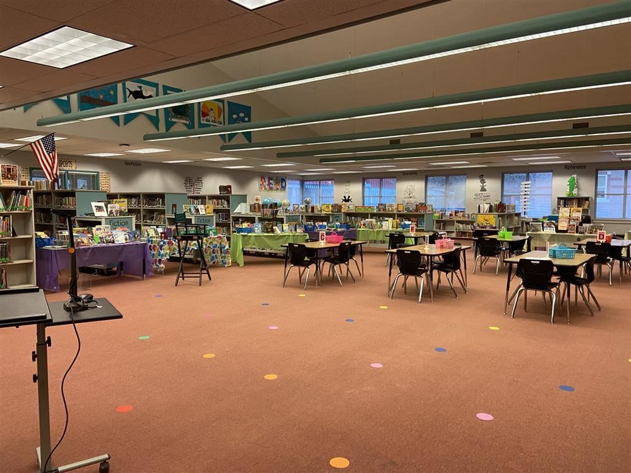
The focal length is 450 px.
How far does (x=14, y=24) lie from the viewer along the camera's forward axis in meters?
3.52

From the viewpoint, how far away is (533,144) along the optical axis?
1198 cm

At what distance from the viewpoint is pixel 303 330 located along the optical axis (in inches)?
217

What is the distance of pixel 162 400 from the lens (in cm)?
359

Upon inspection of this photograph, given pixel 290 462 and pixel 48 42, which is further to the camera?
pixel 48 42

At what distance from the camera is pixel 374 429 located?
315 centimetres

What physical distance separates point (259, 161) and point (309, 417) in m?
13.4

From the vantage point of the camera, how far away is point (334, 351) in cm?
477

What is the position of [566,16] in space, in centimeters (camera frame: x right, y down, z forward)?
(233, -205, 415)

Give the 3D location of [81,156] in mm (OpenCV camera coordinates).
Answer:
(-7594, -2607, 14531)

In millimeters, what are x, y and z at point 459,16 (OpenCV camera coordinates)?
(2881, -4397, 8945)

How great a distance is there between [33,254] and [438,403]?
7.26 meters

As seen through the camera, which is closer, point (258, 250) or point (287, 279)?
point (287, 279)

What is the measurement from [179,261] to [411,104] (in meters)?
7.16

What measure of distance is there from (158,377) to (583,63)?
32.6 feet

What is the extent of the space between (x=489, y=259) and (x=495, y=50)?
5.75 metres

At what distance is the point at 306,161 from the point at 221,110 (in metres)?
4.53

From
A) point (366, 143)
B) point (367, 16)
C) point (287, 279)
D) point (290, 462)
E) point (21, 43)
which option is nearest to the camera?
point (290, 462)

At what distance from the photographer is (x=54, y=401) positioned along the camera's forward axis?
140 inches

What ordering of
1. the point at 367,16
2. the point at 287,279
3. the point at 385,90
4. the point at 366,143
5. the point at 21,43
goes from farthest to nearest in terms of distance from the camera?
the point at 366,143
the point at 385,90
the point at 287,279
the point at 21,43
the point at 367,16

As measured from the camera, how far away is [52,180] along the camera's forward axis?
363 inches

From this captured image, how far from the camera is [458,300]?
286 inches

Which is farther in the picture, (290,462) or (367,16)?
(367,16)
